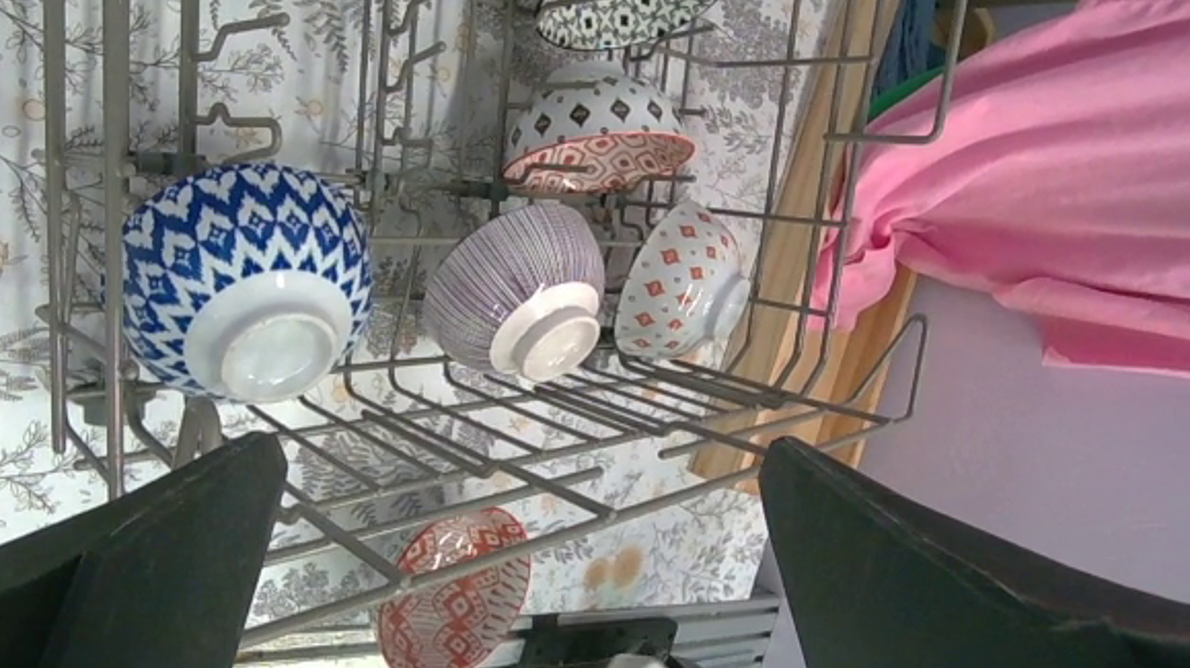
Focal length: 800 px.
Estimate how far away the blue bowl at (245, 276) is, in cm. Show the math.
Physical span ~ 9.7 cm
Edge pixels: (247, 165), (247, 403)
Apparent span = 403 - 165 = 238 px
Depth = focal length * physical span / apparent span = 800 * 9.7 / 238 = 32.6 cm
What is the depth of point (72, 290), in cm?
36.2
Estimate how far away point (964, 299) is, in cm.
85.3
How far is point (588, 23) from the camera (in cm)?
46.8
